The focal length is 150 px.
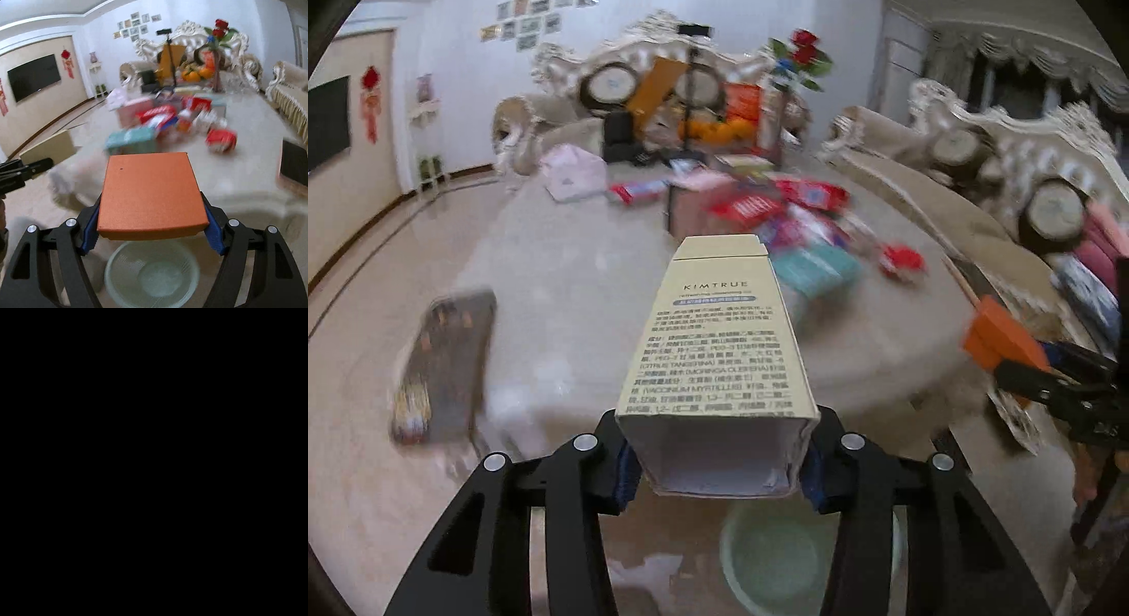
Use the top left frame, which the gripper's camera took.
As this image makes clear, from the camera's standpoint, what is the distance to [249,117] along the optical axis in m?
0.343

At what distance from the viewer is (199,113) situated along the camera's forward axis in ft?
1.039

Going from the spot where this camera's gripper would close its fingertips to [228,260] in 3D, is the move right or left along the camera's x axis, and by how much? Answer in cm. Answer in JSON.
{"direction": "right", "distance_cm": 3.2}

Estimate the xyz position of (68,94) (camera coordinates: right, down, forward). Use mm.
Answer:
(-2009, -1419, 2778)

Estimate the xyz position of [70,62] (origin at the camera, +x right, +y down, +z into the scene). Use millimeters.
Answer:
(-2007, -2230, 2581)

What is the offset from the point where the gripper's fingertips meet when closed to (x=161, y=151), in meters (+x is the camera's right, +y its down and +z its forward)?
(0.013, -0.044, 0.151)

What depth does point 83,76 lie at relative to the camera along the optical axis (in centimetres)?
300.1

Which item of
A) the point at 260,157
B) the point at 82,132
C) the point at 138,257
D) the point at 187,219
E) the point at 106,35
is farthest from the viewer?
the point at 106,35

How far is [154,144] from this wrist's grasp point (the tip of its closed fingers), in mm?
120

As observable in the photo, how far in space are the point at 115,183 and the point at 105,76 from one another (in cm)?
388.4

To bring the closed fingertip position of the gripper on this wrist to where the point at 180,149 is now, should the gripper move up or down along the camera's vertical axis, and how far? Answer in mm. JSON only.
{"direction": "up", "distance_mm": 48}

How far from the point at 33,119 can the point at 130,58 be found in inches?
96.69

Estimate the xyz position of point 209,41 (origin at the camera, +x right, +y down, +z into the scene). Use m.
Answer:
(0.244, -0.491, 0.459)

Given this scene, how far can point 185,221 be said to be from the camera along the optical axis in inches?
3.23

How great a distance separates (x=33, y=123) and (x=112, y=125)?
2.871 m

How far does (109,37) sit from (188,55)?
87.54 inches

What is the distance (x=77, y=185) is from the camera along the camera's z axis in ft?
0.806

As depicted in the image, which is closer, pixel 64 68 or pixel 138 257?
pixel 138 257

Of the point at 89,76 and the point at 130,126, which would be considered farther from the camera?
the point at 89,76

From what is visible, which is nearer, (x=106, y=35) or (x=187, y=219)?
(x=187, y=219)

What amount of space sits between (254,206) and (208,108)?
0.771 feet

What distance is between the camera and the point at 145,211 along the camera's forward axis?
0.290ft

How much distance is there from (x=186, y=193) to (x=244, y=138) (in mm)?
249

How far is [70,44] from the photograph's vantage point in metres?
2.370

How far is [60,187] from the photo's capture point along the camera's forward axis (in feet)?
0.791

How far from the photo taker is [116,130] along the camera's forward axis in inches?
15.63

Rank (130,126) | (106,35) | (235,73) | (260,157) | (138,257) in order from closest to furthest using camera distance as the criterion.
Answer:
(138,257) < (260,157) < (130,126) < (235,73) < (106,35)
